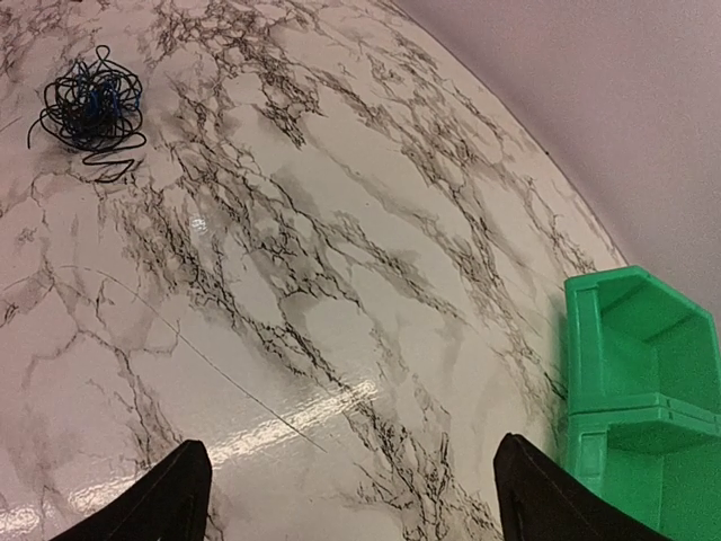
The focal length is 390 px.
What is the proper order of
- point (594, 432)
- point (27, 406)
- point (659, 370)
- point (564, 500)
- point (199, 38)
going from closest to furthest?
1. point (564, 500)
2. point (27, 406)
3. point (594, 432)
4. point (659, 370)
5. point (199, 38)

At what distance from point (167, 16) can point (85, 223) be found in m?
0.34

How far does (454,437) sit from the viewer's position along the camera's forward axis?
0.23 metres

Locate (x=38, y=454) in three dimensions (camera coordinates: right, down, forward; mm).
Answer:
(-181, 108, 156)

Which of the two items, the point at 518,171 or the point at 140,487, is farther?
the point at 518,171

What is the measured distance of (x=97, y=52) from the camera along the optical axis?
331 mm

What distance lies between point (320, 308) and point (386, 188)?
13.0 centimetres

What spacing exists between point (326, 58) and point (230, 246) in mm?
287

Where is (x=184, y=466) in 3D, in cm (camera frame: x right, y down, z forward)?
(-4.2, 4.9, 8.2)

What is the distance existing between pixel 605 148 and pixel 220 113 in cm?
44.5

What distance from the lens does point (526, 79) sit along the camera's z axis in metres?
0.46

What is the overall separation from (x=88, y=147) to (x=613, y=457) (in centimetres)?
51.8

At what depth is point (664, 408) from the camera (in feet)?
0.64

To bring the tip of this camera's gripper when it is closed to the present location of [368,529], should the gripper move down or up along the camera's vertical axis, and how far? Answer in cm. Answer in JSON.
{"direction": "down", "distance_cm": 10.1}

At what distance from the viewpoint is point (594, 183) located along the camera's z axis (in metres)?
0.43

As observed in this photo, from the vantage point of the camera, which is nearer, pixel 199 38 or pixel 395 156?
pixel 395 156

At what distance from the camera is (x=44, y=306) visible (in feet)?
0.65

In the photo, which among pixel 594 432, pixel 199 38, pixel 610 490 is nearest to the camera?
pixel 594 432

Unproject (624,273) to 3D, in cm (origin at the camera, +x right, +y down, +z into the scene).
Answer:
(22.5, 0.5, 26.5)

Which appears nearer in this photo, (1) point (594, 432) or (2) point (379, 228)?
(1) point (594, 432)

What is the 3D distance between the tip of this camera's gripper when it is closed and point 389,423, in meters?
0.14

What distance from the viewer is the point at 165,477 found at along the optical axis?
72 millimetres

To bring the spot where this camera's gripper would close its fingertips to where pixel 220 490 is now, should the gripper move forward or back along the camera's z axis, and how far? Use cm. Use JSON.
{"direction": "forward", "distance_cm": 8.9}

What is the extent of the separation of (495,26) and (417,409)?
525 millimetres

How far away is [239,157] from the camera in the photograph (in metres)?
0.30

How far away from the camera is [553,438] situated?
0.826 ft

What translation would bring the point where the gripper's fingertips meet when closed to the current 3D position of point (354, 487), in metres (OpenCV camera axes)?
(0.001, 0.077, 0.110)
